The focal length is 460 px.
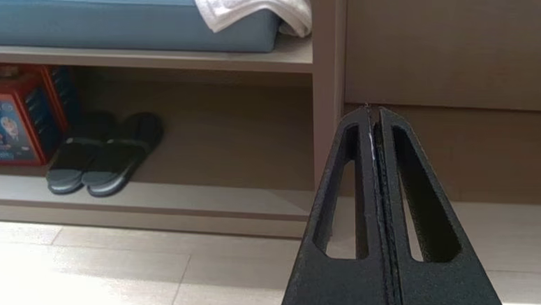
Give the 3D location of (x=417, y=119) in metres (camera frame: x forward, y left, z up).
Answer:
(1.260, -0.425, 0.094)

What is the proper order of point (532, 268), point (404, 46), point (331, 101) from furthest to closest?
point (404, 46) → point (532, 268) → point (331, 101)

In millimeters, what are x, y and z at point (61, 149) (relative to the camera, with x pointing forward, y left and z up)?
(1145, 484, 8)

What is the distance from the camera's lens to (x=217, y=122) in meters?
1.251

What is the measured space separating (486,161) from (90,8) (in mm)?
972

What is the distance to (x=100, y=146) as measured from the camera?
3.751 ft

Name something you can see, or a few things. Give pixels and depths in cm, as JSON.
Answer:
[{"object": "shoe shelf", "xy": [116, 203], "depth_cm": 105.3}]

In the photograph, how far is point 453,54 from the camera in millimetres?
1226

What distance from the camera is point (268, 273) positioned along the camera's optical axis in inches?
37.82

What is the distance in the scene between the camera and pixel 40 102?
112.3 centimetres

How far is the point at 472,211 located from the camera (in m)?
1.017

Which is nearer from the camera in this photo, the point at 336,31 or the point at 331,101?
the point at 336,31

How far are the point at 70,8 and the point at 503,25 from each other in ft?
3.368

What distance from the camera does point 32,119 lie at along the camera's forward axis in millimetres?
1104

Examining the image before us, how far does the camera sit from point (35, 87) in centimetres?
110.4

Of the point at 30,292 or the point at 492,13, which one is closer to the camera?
the point at 30,292

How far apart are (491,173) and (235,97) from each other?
734 millimetres

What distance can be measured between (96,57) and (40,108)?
41.8 centimetres
